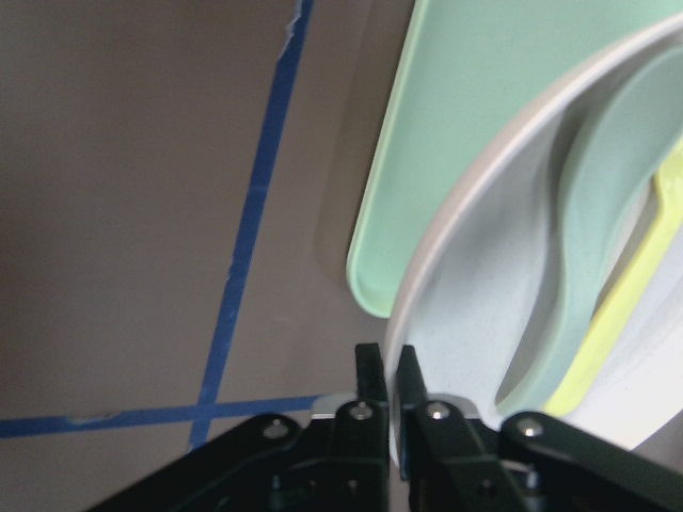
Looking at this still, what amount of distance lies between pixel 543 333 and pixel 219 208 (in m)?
0.148

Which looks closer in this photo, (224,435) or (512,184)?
(224,435)

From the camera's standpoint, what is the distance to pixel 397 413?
13.7cm

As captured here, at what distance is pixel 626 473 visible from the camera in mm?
91

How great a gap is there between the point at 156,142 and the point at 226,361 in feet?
0.391

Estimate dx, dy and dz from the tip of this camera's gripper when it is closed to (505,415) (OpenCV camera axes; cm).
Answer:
(5.1, 2.6, 4.0)

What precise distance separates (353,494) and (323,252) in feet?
0.629

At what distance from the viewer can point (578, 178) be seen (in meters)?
0.161

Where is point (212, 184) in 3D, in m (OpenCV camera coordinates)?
(-0.061, -0.031, 0.223)

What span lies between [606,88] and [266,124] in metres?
0.138

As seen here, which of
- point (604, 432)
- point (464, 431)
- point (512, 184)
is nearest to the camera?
point (464, 431)

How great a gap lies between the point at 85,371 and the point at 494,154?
20.6cm

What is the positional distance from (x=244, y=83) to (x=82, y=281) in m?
0.109

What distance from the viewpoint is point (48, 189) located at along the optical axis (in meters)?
0.194

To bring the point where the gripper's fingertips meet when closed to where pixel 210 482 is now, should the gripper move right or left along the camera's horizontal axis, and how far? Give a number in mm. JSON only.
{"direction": "left", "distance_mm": 36}

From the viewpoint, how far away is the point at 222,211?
23.1 cm

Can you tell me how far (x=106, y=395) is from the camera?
23.9 cm

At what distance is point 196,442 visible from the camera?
0.905 ft

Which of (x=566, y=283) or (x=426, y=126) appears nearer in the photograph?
(x=566, y=283)

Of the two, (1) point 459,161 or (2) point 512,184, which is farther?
(1) point 459,161

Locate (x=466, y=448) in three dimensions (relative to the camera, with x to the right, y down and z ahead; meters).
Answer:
(0.023, 0.038, 0.096)

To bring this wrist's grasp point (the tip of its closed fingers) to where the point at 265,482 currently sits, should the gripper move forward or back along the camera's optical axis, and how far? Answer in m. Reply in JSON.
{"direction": "back", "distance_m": 0.057}

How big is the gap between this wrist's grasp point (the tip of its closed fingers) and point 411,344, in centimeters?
1.4

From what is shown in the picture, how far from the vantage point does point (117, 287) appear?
0.222m

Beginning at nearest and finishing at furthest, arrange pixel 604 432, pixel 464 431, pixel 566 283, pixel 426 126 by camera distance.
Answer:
1. pixel 464 431
2. pixel 566 283
3. pixel 604 432
4. pixel 426 126

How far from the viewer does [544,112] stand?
0.394 feet

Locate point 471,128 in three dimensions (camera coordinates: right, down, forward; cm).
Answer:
(6.8, -7.1, 28.0)
